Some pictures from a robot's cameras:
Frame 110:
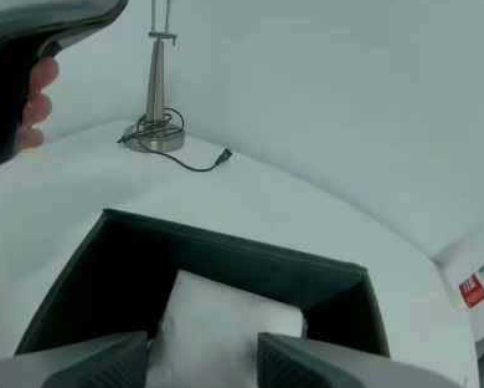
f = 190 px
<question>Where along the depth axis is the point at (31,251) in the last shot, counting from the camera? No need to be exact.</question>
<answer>13 cm</answer>
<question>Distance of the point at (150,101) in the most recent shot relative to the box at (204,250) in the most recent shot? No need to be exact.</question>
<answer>41 cm</answer>
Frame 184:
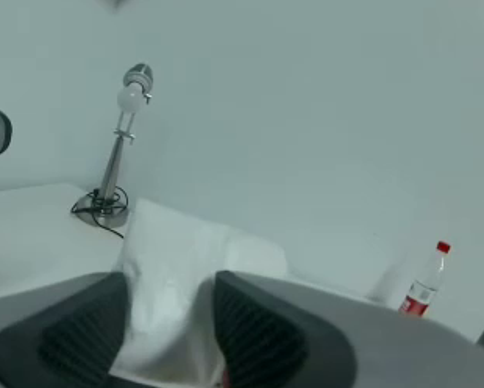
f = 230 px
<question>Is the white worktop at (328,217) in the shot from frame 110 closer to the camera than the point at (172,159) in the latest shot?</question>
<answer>yes</answer>
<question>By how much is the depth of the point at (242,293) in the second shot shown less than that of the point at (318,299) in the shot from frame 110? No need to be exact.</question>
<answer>2 cm</answer>
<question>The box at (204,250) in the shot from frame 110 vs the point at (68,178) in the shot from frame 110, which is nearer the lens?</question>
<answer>the box at (204,250) in the shot from frame 110</answer>
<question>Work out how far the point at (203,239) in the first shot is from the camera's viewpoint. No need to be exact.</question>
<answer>11 cm</answer>
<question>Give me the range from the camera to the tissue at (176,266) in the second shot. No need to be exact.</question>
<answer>12 cm</answer>
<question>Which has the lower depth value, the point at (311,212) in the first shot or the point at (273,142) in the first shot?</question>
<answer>the point at (311,212) in the first shot</answer>
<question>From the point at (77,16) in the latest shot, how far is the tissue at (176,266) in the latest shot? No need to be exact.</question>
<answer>84 cm</answer>
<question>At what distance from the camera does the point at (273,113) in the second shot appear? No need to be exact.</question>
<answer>62 cm</answer>
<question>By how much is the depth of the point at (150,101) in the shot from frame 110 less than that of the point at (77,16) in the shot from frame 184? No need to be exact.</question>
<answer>10 cm</answer>
